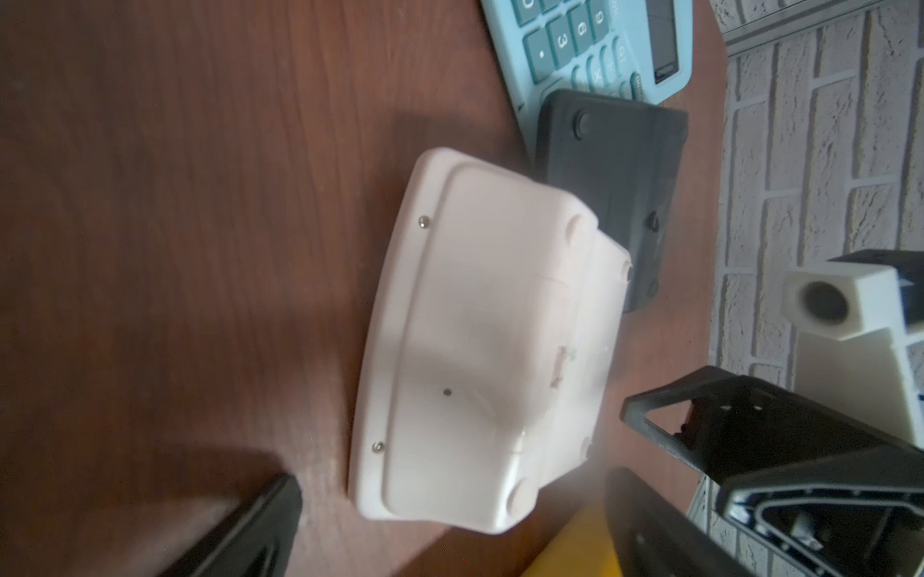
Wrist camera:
What tool-frame translation puts the tip on the teal calculator at (590, 44) in mm?
=> 69 millimetres to the right, then 121 millimetres up, then 137 millimetres forward
